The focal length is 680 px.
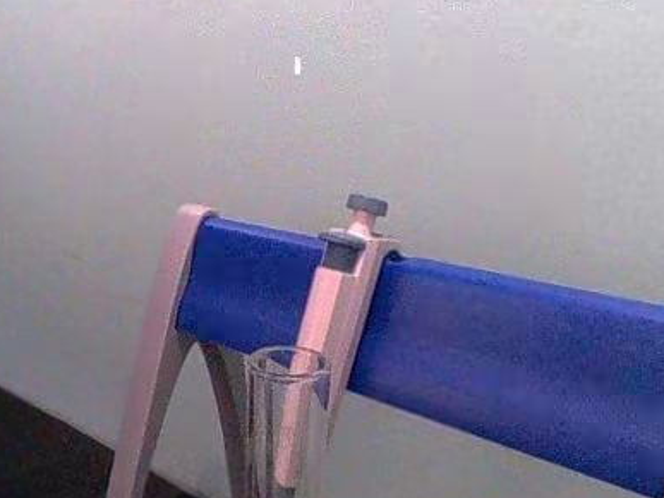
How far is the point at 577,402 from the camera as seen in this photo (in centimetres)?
26.6

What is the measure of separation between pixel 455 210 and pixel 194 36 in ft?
0.807

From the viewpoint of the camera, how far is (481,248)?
1.348 feet

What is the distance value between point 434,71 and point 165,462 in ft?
1.336

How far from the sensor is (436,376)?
299 millimetres

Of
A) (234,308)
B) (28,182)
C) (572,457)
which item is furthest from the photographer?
(28,182)

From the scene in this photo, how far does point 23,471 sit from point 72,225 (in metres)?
0.237

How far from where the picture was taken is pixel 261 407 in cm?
12.7

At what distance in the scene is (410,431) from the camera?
44.9 cm

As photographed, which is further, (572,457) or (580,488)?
(580,488)

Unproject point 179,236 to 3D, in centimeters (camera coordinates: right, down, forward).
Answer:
(-9.0, -0.8, 39.1)

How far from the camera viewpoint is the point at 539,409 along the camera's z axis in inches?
10.78

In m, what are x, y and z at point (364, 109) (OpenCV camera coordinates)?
(0.019, -0.088, 0.444)

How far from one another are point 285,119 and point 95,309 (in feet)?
0.954

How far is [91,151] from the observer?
606 mm

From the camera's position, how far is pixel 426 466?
444 millimetres

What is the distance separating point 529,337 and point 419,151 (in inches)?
6.87

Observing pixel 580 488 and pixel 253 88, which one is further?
pixel 253 88

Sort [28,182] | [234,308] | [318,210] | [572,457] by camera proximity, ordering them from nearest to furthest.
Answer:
[572,457] < [234,308] < [318,210] < [28,182]

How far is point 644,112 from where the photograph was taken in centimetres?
35.8

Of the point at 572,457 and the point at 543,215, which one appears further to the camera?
the point at 543,215

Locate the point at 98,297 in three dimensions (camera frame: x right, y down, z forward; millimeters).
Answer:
(-225, 47, 630)

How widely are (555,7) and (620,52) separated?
4.1 centimetres
